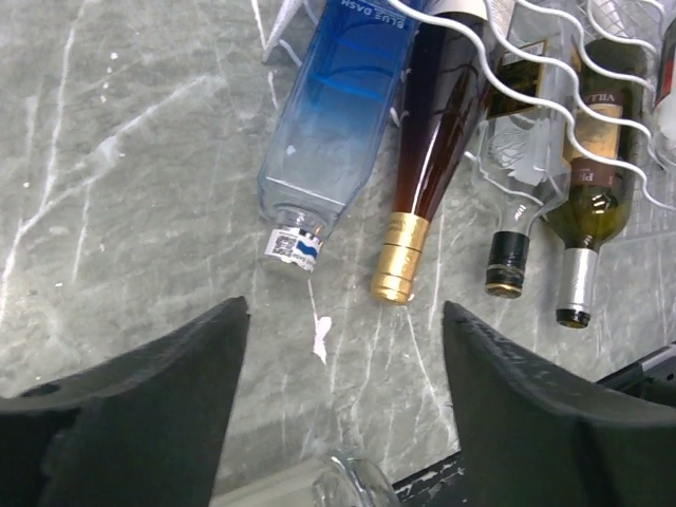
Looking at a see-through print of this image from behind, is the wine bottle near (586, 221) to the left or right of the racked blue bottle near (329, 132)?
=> left
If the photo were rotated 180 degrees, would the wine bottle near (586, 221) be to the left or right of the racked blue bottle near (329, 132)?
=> left
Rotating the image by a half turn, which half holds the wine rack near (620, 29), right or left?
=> left
